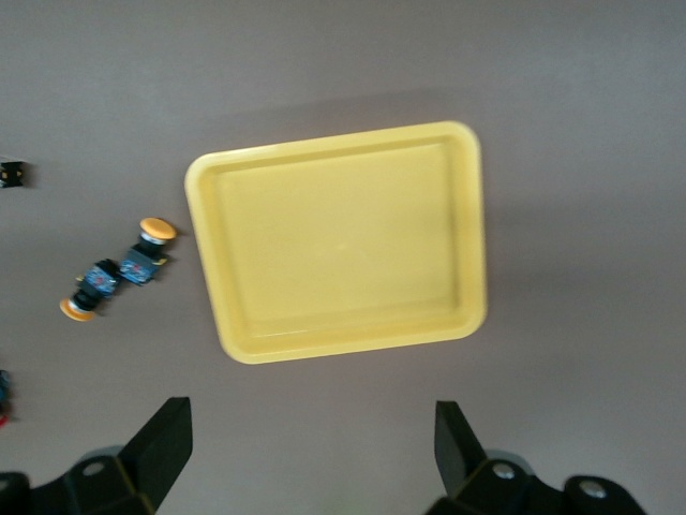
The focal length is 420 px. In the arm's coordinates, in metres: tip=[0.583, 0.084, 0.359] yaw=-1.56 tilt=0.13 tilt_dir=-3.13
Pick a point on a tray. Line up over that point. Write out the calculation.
Tray: pixel (338, 253)
Spot straight below the gripper: (333, 237)
Error right in the picture: about 0.006 m
Error up in the picture: about -0.021 m
Picture right, in the arm's axes = (cos(yaw), sin(yaw)) = (cos(-1.56), sin(-1.56)) = (0.011, -1.000)
Picture up, in the arm's axes = (-sin(yaw), cos(yaw)) = (1.000, 0.011)
Move = error right * picture right + error up * picture up = 0.006 * (0.011, -1.000) + (-0.021) * (1.000, 0.011) = (-0.021, -0.006) m
New position = tip + move = (0.583, 0.084) + (-0.021, -0.006) = (0.562, 0.078) m
Distance to move = sqrt((-0.021)^2 + (-0.006)^2) = 0.022 m
Lined up already (within 0.02 m)? 0.022 >= 0.02, so no
